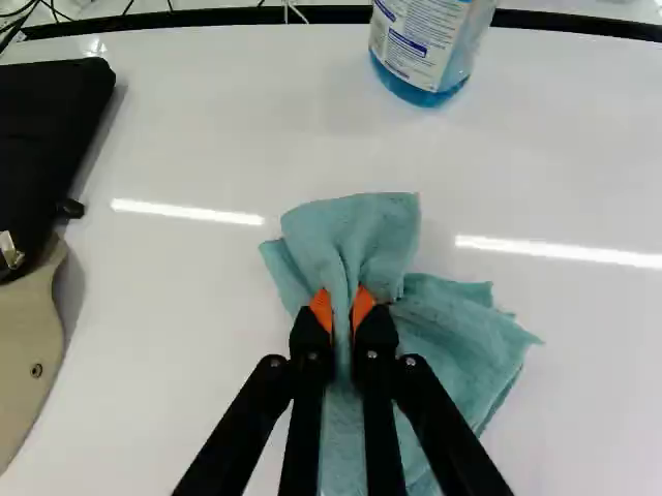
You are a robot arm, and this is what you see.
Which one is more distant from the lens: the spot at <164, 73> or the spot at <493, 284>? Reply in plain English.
Ranking the spot at <164, 73> and the spot at <493, 284> by depth, the farther comes out as the spot at <164, 73>.
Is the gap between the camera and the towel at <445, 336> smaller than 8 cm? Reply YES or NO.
NO.
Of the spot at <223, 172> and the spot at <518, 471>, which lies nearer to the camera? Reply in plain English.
Of the spot at <223, 172> and the spot at <518, 471>, nearest the camera position is the spot at <518, 471>.
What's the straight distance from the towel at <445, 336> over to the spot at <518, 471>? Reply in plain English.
The segment joining the towel at <445, 336> and the spot at <518, 471> has a length of 10.6 cm.
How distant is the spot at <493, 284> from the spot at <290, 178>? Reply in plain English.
distance from the spot at <290, 178> to the spot at <493, 284> is roughly 21.1 cm
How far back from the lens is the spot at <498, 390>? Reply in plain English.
Seen from the camera, the spot at <498, 390> lies at a depth of 17.7 cm.
